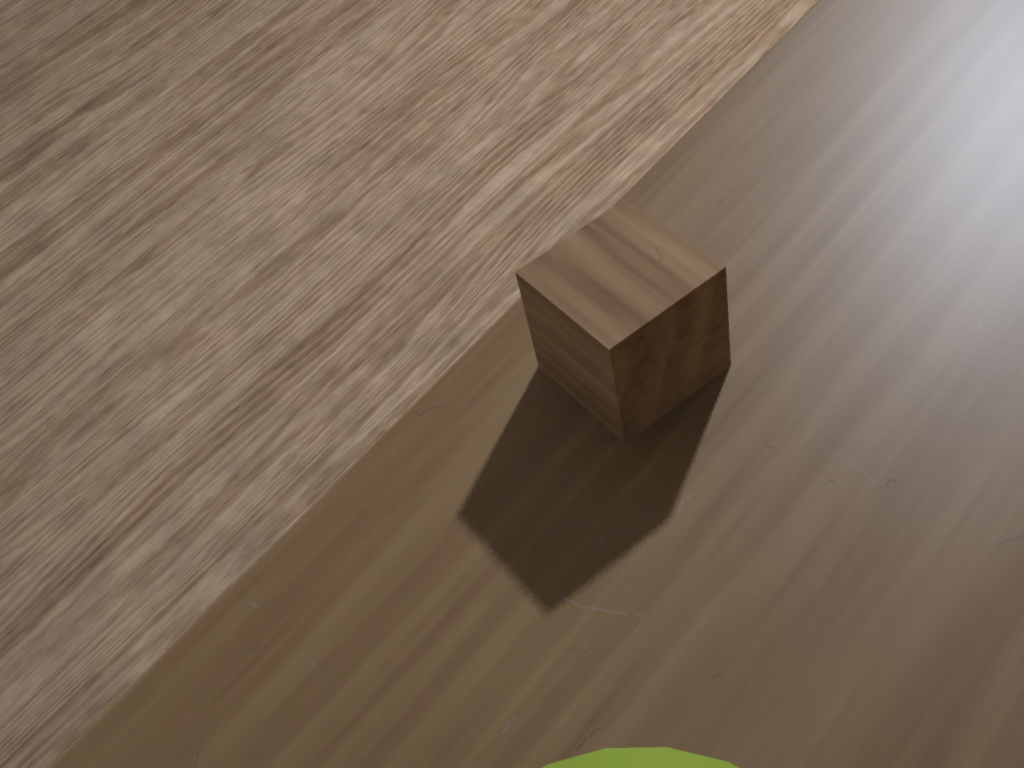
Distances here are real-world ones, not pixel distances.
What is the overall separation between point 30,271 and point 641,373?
1.532 metres

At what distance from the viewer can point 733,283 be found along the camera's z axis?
0.248 metres

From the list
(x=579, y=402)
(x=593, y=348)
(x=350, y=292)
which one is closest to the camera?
(x=593, y=348)

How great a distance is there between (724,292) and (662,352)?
1.6 centimetres

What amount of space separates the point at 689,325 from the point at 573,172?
4.344 feet

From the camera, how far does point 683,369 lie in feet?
0.736

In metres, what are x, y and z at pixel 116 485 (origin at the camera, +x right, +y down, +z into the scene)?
(-0.445, 0.114, 1.311)

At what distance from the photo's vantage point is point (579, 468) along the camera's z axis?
22.5 cm

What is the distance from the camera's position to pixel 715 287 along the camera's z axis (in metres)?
0.215

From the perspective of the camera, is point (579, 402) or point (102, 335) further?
point (102, 335)

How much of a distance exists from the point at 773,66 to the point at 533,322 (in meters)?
0.111

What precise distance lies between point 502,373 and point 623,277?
40mm

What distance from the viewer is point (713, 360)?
22.9cm

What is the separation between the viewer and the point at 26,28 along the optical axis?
79.05 inches

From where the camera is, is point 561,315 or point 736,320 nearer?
point 561,315

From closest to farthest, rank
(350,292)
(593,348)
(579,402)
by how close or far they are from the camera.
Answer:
(593,348) < (579,402) < (350,292)

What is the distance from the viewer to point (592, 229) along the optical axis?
0.226 metres

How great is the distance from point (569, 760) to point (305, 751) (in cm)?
6.9

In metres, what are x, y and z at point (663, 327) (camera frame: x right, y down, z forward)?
(0.028, -0.010, 0.212)

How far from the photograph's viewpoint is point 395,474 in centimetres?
23.2

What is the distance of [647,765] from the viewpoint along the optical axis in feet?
0.446

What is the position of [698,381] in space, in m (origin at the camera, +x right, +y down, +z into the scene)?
(0.037, 0.000, 0.230)
